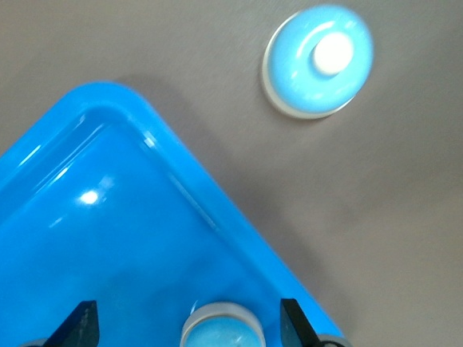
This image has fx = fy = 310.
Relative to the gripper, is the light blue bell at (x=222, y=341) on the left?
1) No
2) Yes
1)
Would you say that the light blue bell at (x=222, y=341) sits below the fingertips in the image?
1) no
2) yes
2)
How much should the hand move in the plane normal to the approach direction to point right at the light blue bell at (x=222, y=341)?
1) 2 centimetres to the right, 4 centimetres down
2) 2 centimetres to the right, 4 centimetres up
1)
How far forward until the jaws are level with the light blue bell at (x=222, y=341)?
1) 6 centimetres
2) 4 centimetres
2)
